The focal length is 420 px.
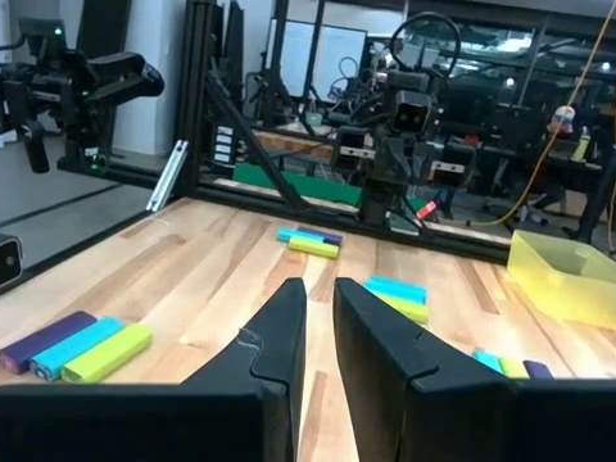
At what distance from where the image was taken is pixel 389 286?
1.754 feet

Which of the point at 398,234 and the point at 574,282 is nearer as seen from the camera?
the point at 574,282

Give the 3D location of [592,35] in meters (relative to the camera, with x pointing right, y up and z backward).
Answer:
(2.948, 2.032, -4.419)

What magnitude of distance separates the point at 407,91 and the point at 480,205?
4610 mm

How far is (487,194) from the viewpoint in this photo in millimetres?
4810

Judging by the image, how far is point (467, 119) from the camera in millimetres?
4791

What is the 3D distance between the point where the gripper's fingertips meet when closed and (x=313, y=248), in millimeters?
531

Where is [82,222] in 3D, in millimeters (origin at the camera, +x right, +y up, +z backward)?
(-346, 13, -622)

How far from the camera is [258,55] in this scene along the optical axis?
193.81 inches

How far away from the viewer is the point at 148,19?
12.898 feet

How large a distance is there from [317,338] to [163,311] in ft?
0.53

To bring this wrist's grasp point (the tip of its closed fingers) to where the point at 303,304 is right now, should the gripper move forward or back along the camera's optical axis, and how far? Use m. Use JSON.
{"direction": "back", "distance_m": 0.022}

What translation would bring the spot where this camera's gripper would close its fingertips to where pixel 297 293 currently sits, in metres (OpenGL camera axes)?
(-0.008, 0.004, 0.017)

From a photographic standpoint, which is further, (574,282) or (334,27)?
(334,27)

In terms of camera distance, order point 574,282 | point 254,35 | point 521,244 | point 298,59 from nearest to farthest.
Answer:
point 574,282
point 521,244
point 298,59
point 254,35

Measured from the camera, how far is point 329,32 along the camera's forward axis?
4556 mm

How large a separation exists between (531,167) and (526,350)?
4.59 metres

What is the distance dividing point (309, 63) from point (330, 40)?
363 mm

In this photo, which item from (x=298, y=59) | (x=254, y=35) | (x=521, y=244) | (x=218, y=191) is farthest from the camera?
(x=254, y=35)

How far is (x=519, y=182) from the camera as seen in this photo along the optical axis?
183.68 inches

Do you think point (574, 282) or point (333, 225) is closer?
point (574, 282)

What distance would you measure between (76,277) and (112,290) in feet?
0.16

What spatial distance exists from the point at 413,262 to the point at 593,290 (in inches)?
9.42

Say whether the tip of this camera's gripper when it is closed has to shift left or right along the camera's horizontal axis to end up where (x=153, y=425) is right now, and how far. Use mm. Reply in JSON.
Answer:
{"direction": "left", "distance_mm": 18}

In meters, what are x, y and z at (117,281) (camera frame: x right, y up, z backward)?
(-0.216, -0.057, -0.461)

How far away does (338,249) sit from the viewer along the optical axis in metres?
0.65

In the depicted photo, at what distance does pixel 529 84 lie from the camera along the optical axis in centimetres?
463.1
